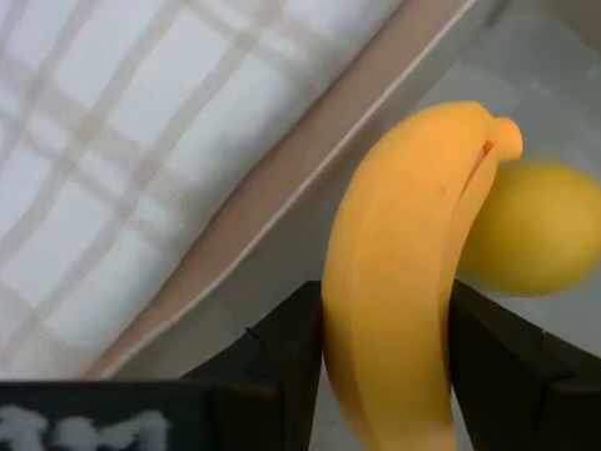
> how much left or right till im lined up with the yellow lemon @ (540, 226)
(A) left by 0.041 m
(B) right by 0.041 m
(B) right by 0.041 m
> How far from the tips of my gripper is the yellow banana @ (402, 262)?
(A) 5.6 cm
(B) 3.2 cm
(B) 3.2 cm
